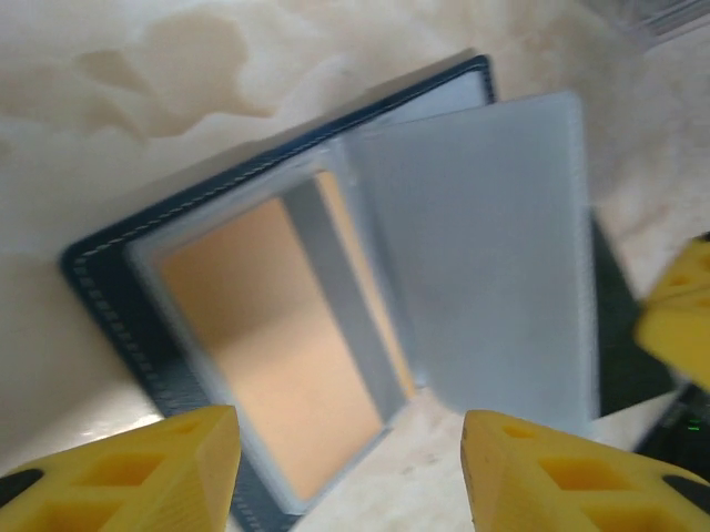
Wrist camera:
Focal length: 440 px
The spot at pixel (454, 289) vs the spot at pixel (636, 257): is the first one farther from the camera? -> No
Is the spot at pixel (685, 263) or is the spot at pixel (251, 96) the farther one from the camera? -> The spot at pixel (685, 263)
Which is farther out, the spot at pixel (235, 450) or the spot at pixel (392, 514)? -> The spot at pixel (392, 514)
camera to the spot at pixel (101, 21) distance pls -> 94 millimeters
